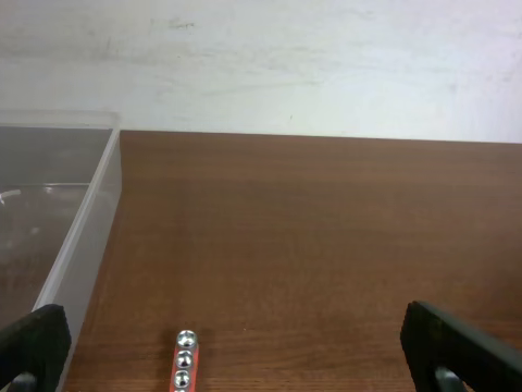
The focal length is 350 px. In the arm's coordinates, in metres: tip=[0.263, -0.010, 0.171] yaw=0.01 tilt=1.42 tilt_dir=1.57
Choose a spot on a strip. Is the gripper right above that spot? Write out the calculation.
Strip: at (183, 359)
Going straight down, the gripper lands: below the image
Gap right in the image ≈ -0.030 m
Gap up in the image ≈ 0.086 m
Image right, in the arm's axes = (cos(yaw), sin(yaw)) = (cos(0.01), sin(0.01)) = (1.000, 0.010)
Image up, in the arm's axes = (-sin(yaw), cos(yaw)) = (-0.010, 1.000)
Move = gap right * image right + gap up * image up = -0.030 * (1.000, 0.010) + 0.086 * (-0.010, 1.000) = (-0.031, 0.086) m
Goal = tip + move = (0.263, -0.010) + (-0.031, 0.086) = (0.232, 0.076) m
Length of the move = sqrt((-0.031)^2 + 0.086^2) = 0.091 m
Lined up (within 0.02 m)? 0.091 >= 0.02, so no
